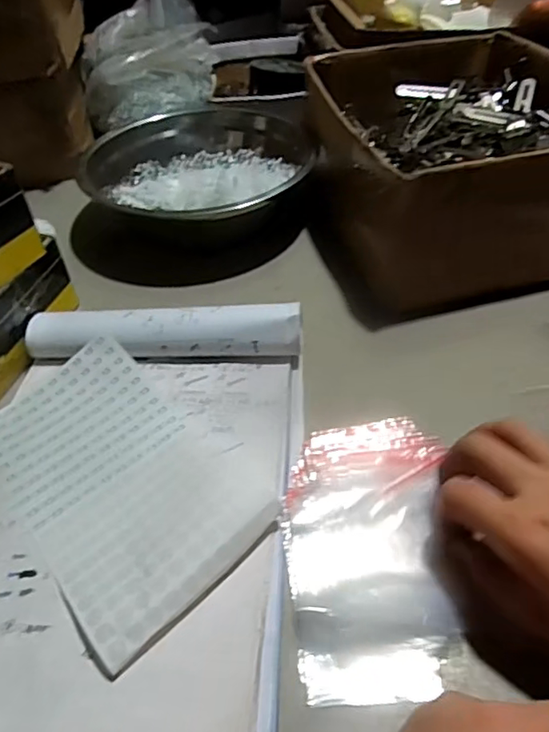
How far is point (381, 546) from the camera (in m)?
0.330
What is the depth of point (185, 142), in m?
0.583
